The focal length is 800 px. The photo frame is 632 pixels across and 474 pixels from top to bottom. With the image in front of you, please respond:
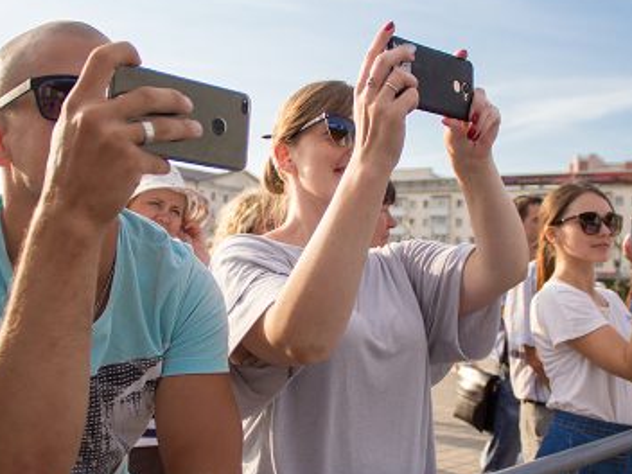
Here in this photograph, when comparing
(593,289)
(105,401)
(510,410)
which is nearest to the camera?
(105,401)

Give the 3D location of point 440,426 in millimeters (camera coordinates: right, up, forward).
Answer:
(1319, -2002, 8355)

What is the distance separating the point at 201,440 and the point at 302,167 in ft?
2.77

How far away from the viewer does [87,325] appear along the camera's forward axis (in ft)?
3.16

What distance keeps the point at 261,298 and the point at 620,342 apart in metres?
1.60

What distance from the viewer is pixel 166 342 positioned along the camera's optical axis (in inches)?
56.3

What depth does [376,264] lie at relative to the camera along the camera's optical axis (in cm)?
202

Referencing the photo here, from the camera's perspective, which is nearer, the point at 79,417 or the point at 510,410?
the point at 79,417

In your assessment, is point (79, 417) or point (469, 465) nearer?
point (79, 417)

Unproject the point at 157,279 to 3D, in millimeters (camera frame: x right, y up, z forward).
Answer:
(-282, -76, 1439)

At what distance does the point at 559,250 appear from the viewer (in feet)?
10.2

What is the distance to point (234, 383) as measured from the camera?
171cm

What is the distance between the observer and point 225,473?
4.34 feet

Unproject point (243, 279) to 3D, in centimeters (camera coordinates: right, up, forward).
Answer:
(-16, -9, 179)

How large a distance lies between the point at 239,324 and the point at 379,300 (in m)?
0.38

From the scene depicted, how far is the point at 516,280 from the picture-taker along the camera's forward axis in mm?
1884

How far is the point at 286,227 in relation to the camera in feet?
6.69

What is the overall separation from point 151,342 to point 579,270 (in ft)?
6.86

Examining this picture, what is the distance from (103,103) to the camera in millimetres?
941

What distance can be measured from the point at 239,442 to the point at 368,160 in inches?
22.9

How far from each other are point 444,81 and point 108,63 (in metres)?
0.92

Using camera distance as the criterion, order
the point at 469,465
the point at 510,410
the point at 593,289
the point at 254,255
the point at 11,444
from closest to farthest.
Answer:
the point at 11,444, the point at 254,255, the point at 593,289, the point at 510,410, the point at 469,465

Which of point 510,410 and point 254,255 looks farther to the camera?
point 510,410
